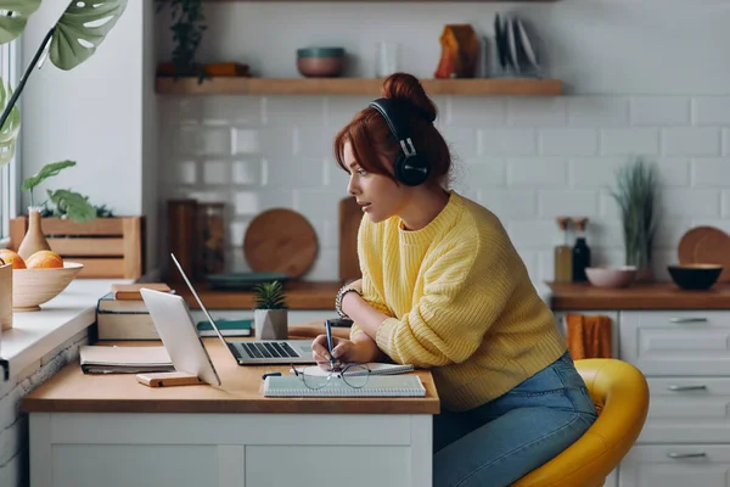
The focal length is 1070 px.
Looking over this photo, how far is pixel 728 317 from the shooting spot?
13.8 ft

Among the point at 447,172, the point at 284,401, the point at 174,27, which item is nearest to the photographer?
the point at 284,401

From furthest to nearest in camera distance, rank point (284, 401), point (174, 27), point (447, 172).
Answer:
point (174, 27) → point (447, 172) → point (284, 401)

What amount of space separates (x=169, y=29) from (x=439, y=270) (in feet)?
8.19

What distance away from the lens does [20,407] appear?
7.59 feet

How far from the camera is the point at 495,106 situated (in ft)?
15.4

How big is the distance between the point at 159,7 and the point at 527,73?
5.22 ft

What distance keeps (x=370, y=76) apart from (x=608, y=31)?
1.06m

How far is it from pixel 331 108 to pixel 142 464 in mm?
2610

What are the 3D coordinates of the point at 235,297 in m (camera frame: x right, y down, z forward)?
(-0.50, 0.21, 4.16)

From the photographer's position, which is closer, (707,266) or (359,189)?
(359,189)

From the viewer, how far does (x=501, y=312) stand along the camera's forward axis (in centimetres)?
264

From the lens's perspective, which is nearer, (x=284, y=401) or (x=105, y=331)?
(x=284, y=401)

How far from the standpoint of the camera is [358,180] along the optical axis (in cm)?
261

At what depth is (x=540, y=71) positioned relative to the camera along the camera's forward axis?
4680 millimetres

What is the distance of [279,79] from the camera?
4.45m

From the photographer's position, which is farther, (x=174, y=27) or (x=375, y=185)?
(x=174, y=27)

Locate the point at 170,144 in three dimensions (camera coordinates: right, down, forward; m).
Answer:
(-0.84, -0.43, 4.66)

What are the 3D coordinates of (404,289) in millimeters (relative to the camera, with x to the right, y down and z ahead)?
(102, 118, 2771)

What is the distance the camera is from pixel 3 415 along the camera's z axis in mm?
2195

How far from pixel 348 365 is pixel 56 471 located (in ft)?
2.32

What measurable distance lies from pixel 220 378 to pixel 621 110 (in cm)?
276

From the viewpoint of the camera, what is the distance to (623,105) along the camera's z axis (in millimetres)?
4703
